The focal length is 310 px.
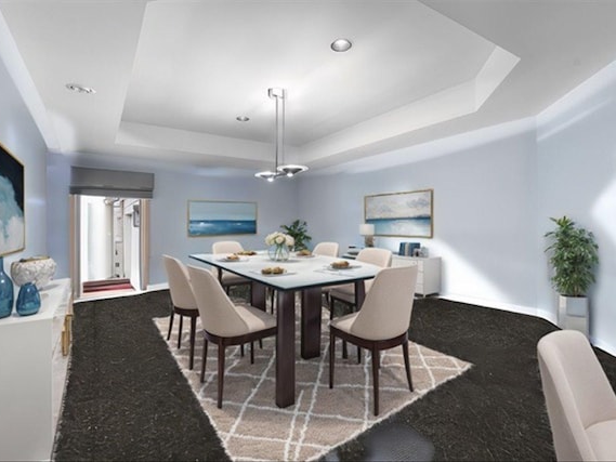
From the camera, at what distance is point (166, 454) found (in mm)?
1565

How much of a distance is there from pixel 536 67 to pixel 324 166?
402 centimetres

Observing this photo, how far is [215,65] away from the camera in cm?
293

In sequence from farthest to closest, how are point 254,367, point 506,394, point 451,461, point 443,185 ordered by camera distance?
point 443,185
point 254,367
point 506,394
point 451,461

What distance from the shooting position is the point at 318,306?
103 inches

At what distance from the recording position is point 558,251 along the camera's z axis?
2968 mm

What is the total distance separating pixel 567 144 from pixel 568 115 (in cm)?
28

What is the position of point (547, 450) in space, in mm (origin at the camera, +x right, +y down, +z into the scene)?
(1192, 1094, 1540)

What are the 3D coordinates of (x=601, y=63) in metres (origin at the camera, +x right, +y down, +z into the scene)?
(2.29, -1.31, 2.40)

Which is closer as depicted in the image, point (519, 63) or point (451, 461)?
point (451, 461)

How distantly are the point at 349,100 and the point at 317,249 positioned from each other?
191cm

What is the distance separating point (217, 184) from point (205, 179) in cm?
25

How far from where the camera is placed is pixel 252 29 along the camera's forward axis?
236 centimetres

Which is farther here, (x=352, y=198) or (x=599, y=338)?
(x=352, y=198)

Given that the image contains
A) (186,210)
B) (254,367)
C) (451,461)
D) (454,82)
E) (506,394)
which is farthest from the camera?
(186,210)

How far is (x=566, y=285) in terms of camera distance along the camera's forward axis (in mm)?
2907

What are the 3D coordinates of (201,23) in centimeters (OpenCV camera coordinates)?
(-77, -151, 228)

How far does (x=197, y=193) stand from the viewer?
5991 mm

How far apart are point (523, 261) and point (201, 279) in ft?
12.2

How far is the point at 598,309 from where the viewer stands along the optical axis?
9.14 feet

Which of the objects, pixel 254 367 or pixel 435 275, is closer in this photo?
pixel 254 367

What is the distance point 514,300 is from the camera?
383 cm

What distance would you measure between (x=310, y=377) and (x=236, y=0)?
2644 mm
